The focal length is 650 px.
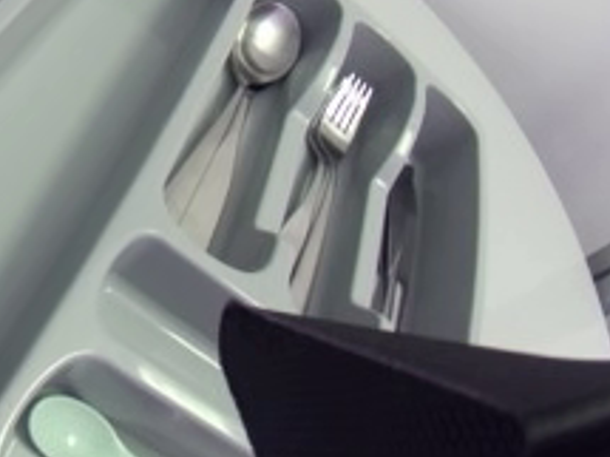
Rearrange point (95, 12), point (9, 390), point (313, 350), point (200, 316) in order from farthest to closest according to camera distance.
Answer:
point (95, 12)
point (200, 316)
point (9, 390)
point (313, 350)

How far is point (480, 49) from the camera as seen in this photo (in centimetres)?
76.4

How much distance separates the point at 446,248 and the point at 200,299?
7.76 inches

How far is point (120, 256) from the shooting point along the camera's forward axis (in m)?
0.223

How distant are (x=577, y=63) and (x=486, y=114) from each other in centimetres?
22.3

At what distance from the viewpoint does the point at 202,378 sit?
25.8 cm

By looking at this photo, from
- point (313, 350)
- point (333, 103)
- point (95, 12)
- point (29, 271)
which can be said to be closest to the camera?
point (313, 350)

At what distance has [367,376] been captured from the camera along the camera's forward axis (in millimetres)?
74

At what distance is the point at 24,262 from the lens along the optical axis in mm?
232

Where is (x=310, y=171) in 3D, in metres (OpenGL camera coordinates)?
(0.004, 0.033, -0.382)

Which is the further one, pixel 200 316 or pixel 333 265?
pixel 333 265

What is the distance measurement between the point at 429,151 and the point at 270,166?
0.172 metres

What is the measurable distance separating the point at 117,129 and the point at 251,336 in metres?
0.220

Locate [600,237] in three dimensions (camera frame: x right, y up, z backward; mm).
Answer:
(491, -27, -976)

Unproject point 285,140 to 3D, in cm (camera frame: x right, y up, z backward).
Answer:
(-1.0, 4.6, -34.1)

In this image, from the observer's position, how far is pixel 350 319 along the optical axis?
12.09 inches

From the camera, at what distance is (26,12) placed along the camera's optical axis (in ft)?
0.774

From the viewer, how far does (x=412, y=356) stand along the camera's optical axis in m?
0.073

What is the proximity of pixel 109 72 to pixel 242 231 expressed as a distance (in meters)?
0.106

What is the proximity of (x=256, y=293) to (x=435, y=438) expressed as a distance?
18.8 centimetres

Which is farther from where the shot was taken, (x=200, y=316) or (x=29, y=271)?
(x=200, y=316)

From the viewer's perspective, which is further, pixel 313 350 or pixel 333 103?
pixel 333 103

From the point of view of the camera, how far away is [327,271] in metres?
0.344
